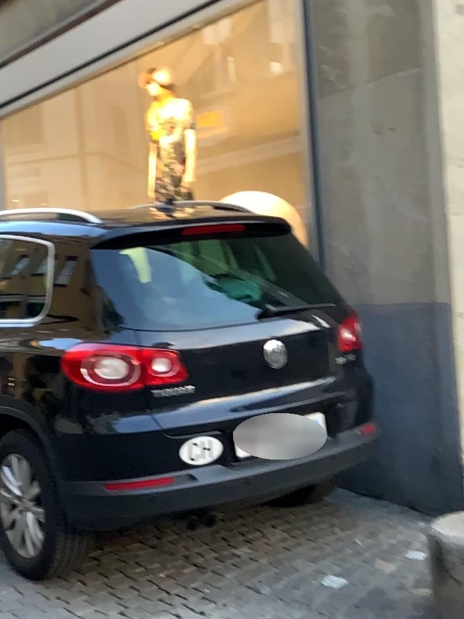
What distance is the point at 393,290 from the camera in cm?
500

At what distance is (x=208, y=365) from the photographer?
394 cm

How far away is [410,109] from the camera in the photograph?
479cm

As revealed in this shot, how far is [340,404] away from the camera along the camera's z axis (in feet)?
14.1

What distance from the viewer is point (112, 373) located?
378cm

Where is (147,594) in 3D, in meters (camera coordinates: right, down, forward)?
(-0.35, 1.19, 3.90)

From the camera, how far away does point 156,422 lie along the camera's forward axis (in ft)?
12.3

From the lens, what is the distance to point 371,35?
506cm

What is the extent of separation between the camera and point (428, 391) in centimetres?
483

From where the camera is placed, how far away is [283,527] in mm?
4702

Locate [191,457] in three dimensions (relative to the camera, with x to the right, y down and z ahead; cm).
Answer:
(-17, 60, 381)

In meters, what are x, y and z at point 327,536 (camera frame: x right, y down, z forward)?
(0.46, 1.10, 4.57)
